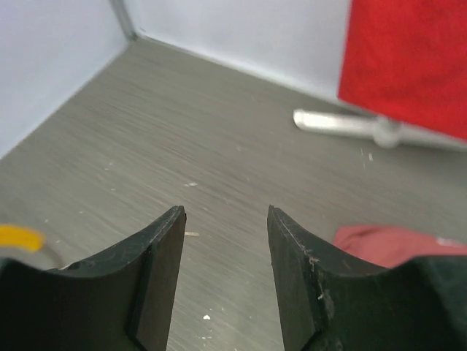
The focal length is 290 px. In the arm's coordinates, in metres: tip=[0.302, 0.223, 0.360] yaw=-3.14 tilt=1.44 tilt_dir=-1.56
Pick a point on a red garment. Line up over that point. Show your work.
Red garment: pixel (404, 69)
Spot straight below the gripper: (250, 309)
Offset right in the image: about 0.215 m
Offset up in the image: about 0.247 m
Image right, in the arm's axes = (cos(yaw), sin(yaw)) = (cos(-3.14), sin(-3.14)) = (-1.000, -0.002)
Image up, in the arm's axes = (-sin(yaw), cos(yaw)) = (0.002, -1.000)
Move = offset right * image right + offset up * image up = 0.215 * (-1.000, -0.002) + 0.247 * (0.002, -1.000) = (-0.215, -0.247) m
Goal = tip + move = (0.302, 0.223) + (-0.215, -0.247) = (0.087, -0.024) m
Distance to move = sqrt((-0.215)^2 + (-0.247)^2) = 0.327 m
Lined up before the move (within 0.02 m)? 0.327 >= 0.02, so no
